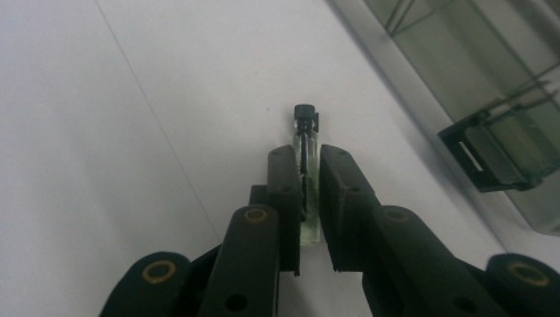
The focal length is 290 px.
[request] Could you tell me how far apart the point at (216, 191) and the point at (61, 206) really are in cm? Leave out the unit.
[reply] 6
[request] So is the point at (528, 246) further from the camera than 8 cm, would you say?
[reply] Yep
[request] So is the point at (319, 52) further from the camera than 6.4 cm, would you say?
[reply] Yep
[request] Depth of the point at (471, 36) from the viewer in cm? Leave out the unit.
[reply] 8
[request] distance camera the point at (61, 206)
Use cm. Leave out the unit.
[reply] 12
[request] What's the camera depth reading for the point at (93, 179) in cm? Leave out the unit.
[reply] 12
